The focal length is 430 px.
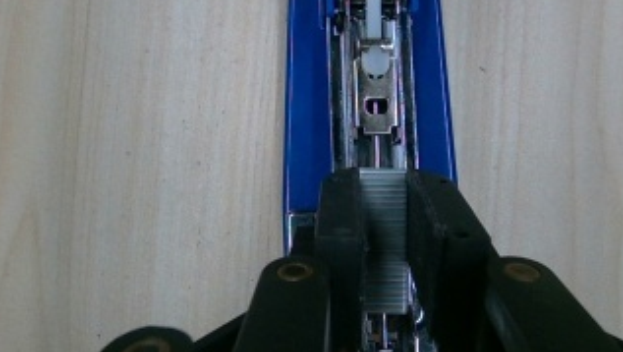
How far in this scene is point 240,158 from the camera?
147 mm

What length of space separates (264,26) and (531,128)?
0.324 ft

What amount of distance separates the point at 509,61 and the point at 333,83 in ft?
0.217

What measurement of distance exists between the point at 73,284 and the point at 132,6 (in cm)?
9.5

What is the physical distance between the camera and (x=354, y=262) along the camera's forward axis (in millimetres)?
73

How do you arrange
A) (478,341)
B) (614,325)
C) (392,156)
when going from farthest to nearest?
1. (614,325)
2. (392,156)
3. (478,341)

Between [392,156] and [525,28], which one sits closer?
[392,156]

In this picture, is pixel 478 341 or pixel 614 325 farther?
pixel 614 325

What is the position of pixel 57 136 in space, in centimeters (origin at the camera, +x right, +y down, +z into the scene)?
(-8.5, -1.3, 15.0)

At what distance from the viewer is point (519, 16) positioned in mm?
144

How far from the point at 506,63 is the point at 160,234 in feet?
0.434

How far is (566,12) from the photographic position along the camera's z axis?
0.143m

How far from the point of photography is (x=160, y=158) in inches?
5.85

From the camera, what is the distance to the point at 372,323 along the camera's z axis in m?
0.098

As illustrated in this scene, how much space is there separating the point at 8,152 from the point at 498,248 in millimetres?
169

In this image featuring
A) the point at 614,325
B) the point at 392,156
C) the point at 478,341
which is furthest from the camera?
the point at 614,325

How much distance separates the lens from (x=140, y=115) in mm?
149

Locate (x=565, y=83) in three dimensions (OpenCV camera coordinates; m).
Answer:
(0.089, -0.032, 0.142)

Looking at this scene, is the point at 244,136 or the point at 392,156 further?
the point at 244,136

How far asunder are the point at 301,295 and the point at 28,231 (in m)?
0.126

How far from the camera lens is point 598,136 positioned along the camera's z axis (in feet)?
0.465

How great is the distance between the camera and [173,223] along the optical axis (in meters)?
0.148

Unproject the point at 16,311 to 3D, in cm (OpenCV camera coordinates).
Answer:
(-9.8, 4.5, 15.0)
